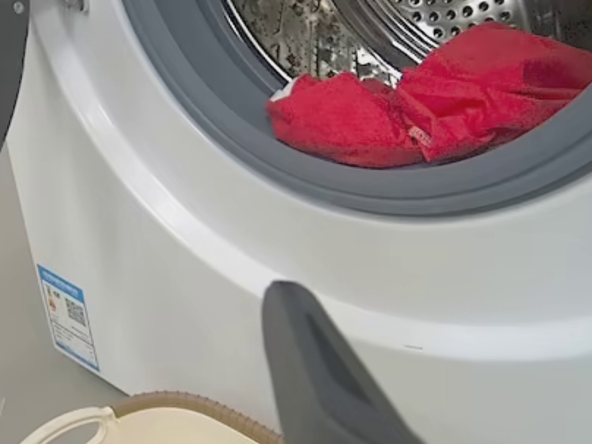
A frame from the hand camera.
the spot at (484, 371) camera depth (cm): 41.5
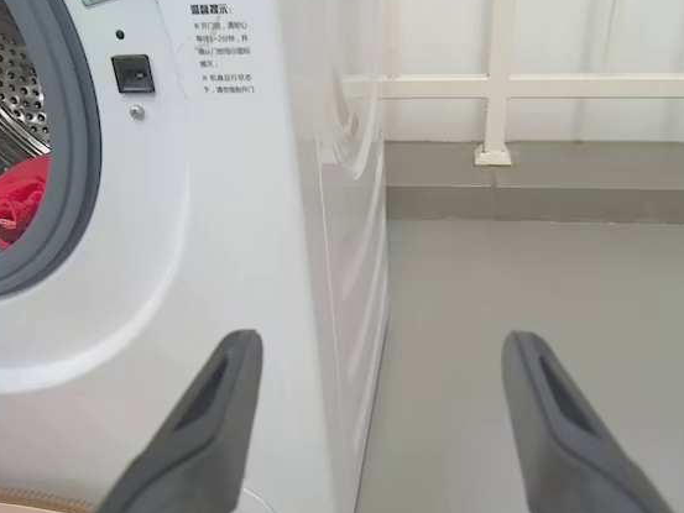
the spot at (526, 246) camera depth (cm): 109.0
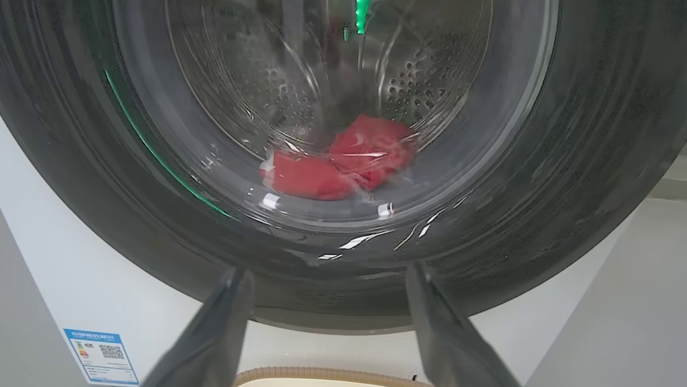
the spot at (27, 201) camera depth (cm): 34.3
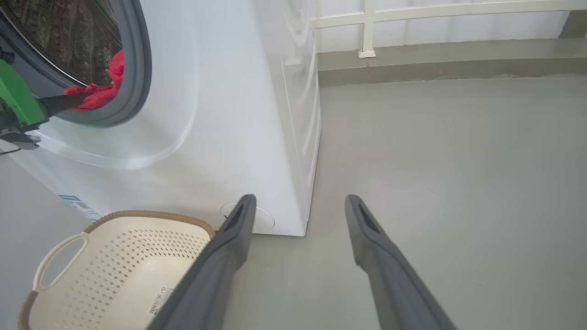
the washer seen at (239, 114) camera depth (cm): 27.3
